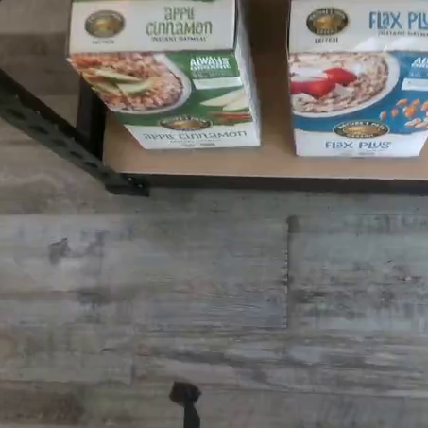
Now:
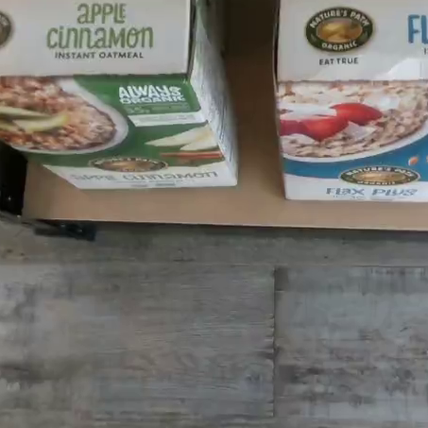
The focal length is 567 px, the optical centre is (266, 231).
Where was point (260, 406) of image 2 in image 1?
[276, 321]
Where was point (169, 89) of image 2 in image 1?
[221, 59]
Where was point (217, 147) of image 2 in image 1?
[248, 109]
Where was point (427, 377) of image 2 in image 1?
[406, 298]
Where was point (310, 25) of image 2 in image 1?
[309, 18]
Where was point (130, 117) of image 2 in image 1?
[194, 81]
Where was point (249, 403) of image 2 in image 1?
[268, 319]
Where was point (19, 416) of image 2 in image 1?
[91, 329]
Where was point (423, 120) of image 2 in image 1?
[384, 81]
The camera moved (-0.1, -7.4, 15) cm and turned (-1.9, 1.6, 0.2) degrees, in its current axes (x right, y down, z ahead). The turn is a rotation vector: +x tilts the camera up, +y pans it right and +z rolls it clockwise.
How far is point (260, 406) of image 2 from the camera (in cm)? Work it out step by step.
In image 1: (276, 321)
Lens distortion: small
With the camera's turn undone = (276, 321) rotated by (1.9, -1.6, -0.2) degrees = (260, 302)
Shift in y = 302 - 406 = -104 px
Pixels from centre = 302 - 231 = 71 px
Depth = (focal length × move down - pixels from centre × move ahead) / shift = (567 × (-7.4) - 71 × 15) / (-104) = (-4195.8 - 1065) / (-104) = -5260.8 / (-104) = 50.6 cm
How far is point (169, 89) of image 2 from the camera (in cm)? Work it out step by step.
In image 1: (221, 59)
Lens distortion: small
With the camera's turn undone = (221, 59) rotated by (1.9, -1.6, -0.2) degrees = (204, 38)
Shift in y = 38 - 89 = -51 px
Pixels from centre = 38 - 231 = -193 px
Depth = (focal length × move down - pixels from centre × move ahead) / shift = (567 × (-7.4) - (-193) × 15) / (-51) = (-4195.8 - (-2895)) / (-51) = -1300.8 / (-51) = 25.5 cm
